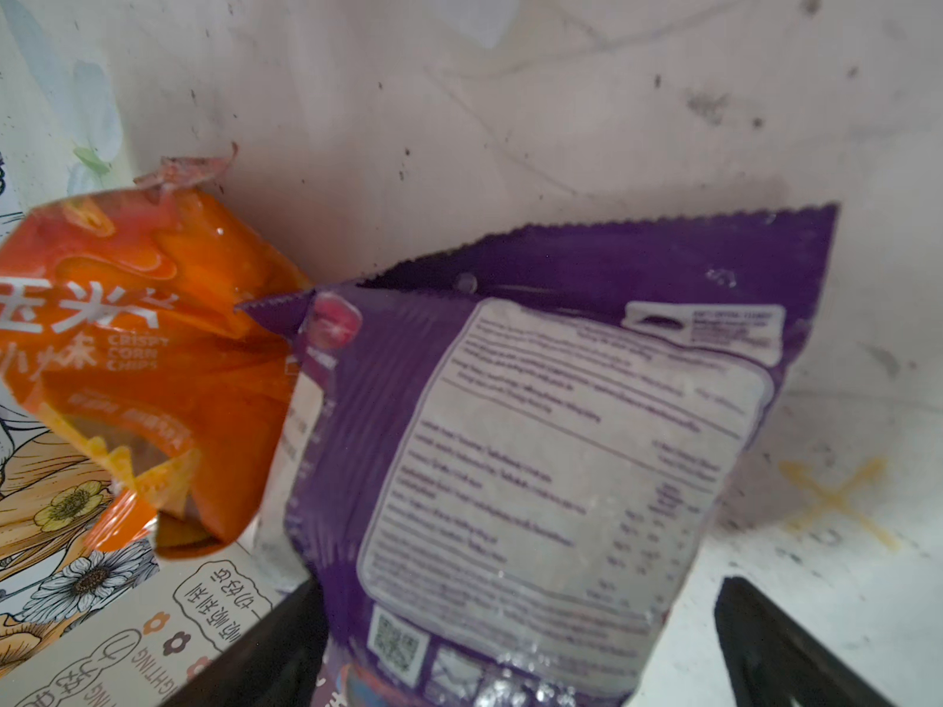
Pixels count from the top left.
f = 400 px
Which side of the image should the orange packet @ (141, 367) move toward to become horizontally centred?
Options: right | left
right
Would the gripper's fingertips be short of the orange packet @ (141, 367) after a 1.7 cm push forward?
Options: No | Yes
Yes
To put the purple packet @ (551, 429) where the orange packet @ (141, 367) is, should it go right or left in the photo?
Options: left | right
left
The gripper should line up with the purple packet @ (551, 429). Does that mean moving down or up in the image?
Options: up | down
up
Quick one: is the orange packet @ (141, 367) farther from the lens than the purple packet @ (551, 429), or closer?
Options: closer | farther
farther
